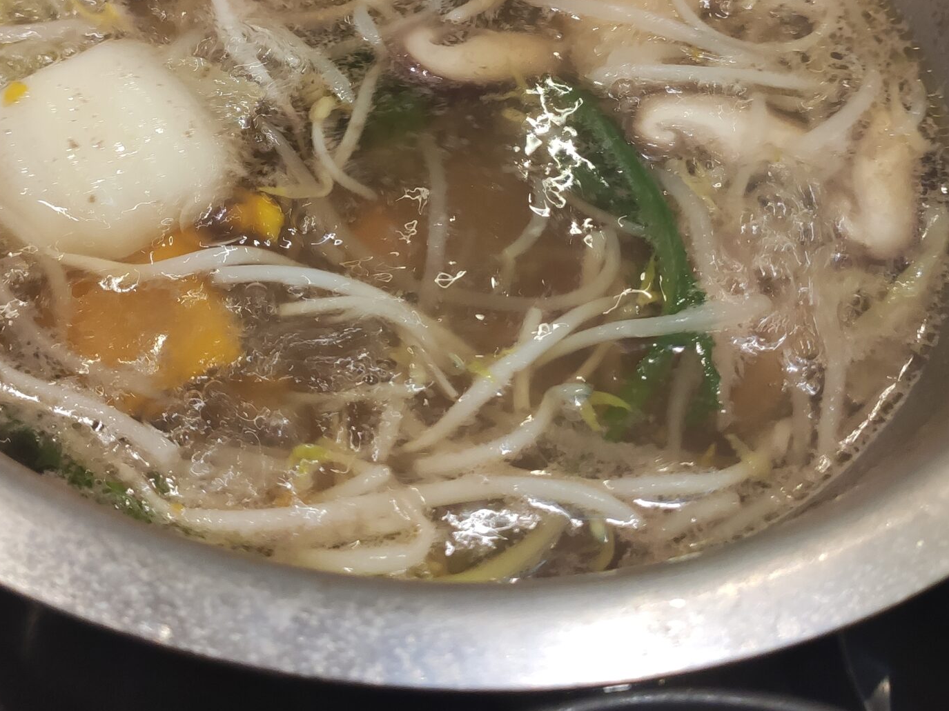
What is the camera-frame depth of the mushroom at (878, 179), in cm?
22.2
